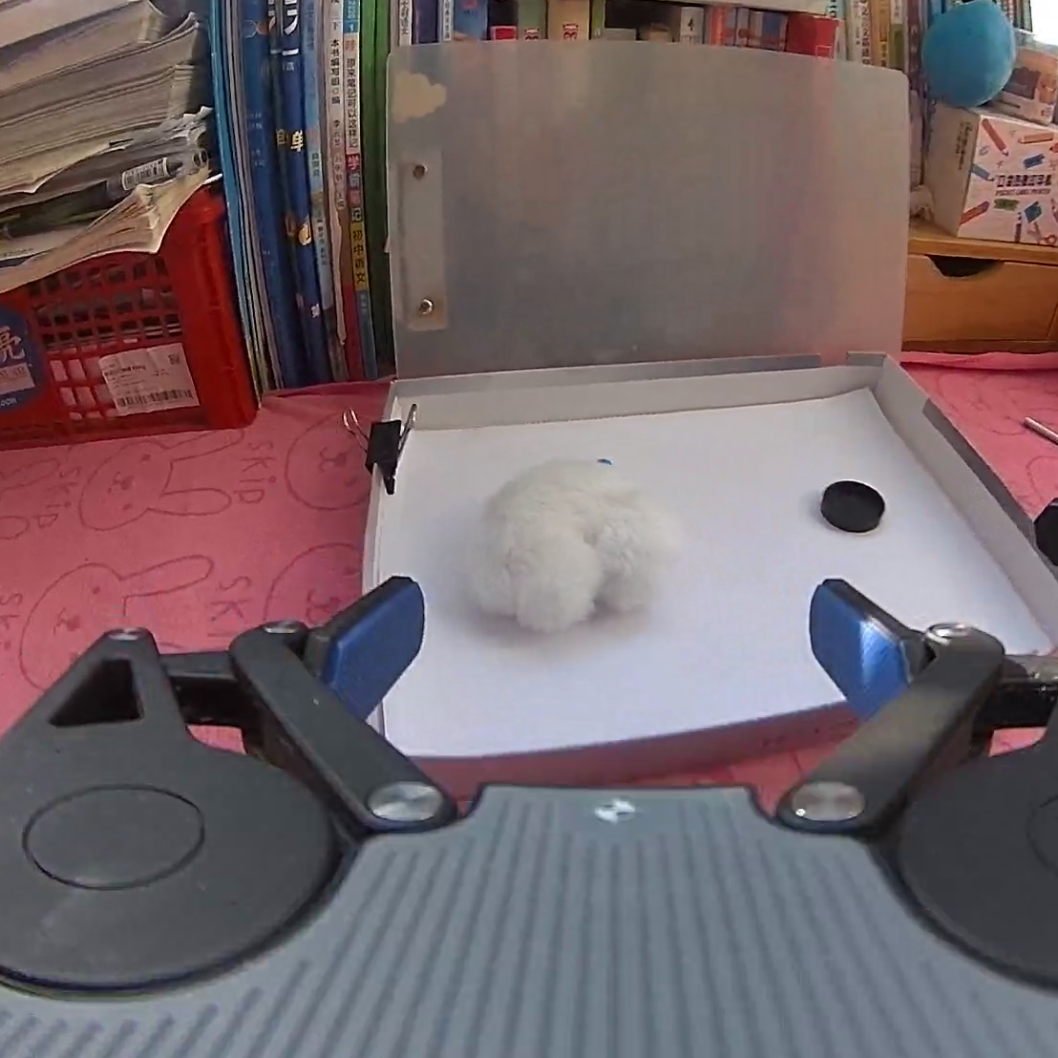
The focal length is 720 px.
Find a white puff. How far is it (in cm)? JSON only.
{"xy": [569, 540], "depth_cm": 27.8}
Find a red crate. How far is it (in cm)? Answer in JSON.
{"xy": [7, 390], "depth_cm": 33.2}
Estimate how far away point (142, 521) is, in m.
0.31
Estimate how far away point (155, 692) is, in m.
0.07
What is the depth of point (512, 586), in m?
0.27
